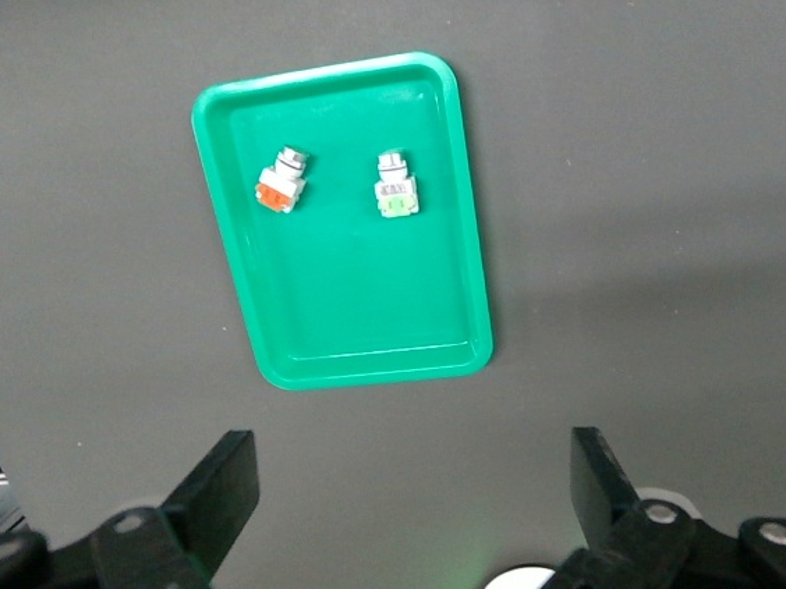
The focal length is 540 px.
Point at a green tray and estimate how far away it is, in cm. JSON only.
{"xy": [357, 297], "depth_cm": 59.4}
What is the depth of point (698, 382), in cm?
58.8
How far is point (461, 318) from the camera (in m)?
0.588
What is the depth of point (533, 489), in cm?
64.8
